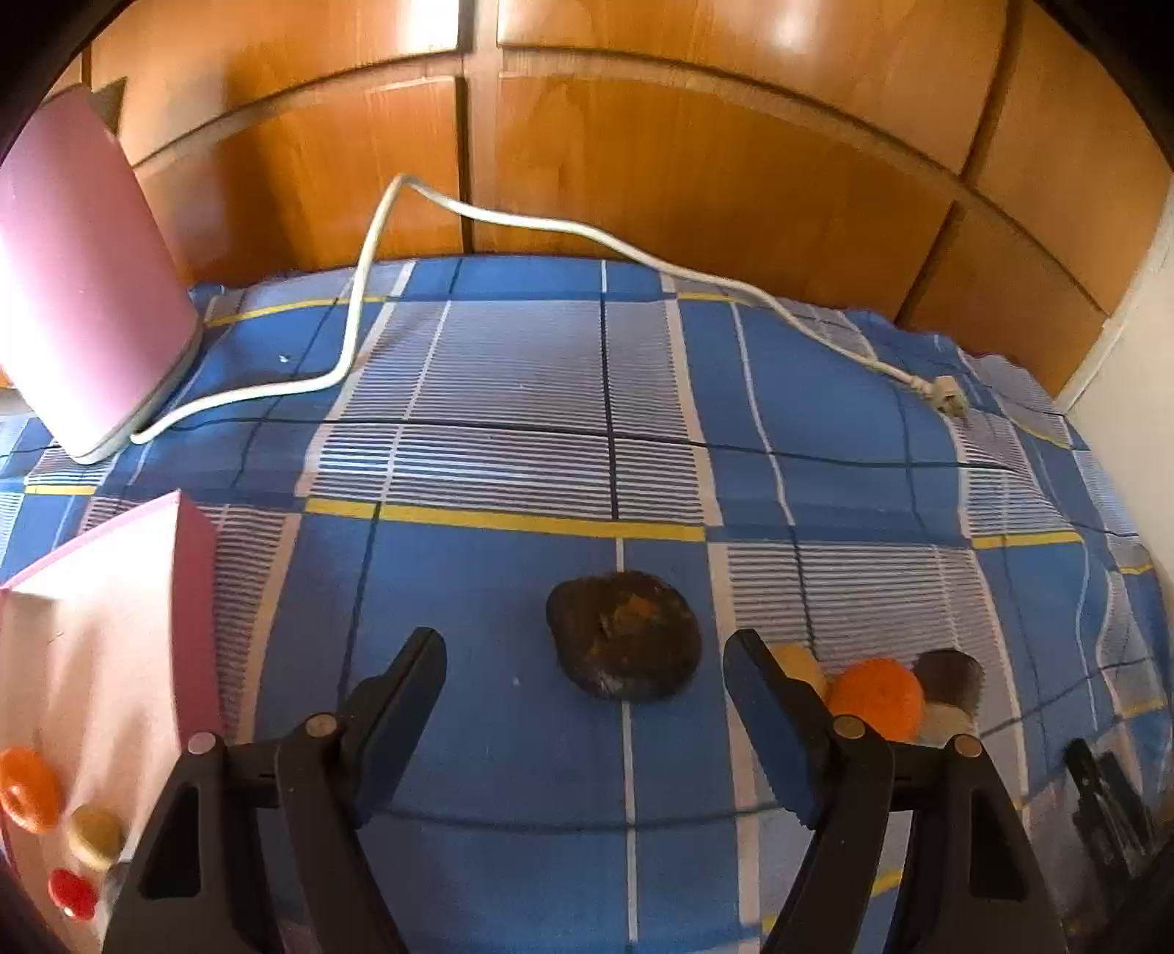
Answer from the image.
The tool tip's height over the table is 0.019 m.
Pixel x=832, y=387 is 0.016 m above the table.
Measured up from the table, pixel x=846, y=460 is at 0.000 m.
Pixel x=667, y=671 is 0.022 m above the table.
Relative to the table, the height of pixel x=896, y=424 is 0.019 m.
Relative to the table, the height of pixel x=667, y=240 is 0.019 m.
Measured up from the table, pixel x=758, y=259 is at 0.020 m.
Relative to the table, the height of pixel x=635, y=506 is 0.000 m.
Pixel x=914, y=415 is 0.026 m above the table.
